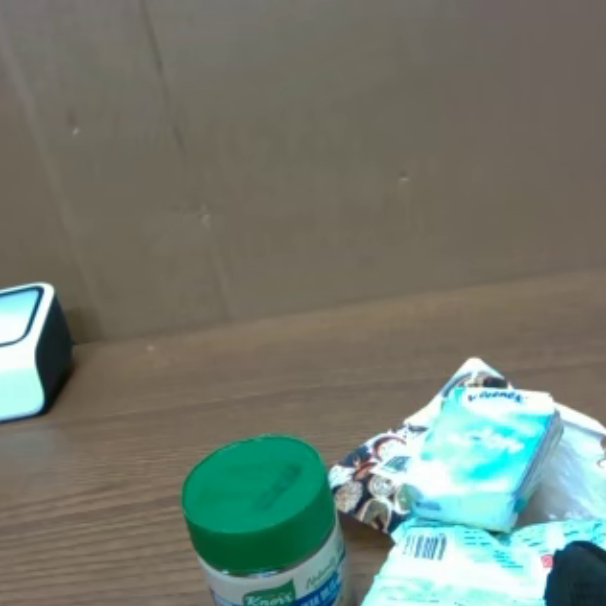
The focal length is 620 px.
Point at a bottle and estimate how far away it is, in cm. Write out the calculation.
Position in the image: (256, 495)
Endpoints: (204, 568), (340, 533)
Size in the image = √((340 − 204)² + (568 − 533)²) = 140 px
True size ≈ 5.9 cm
Distance = focal length × true size ÷ size in the image = 620 × 5.9 ÷ 140 = 26.1 cm
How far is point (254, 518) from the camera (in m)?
0.249
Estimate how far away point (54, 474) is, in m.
0.472
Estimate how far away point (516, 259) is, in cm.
58.2
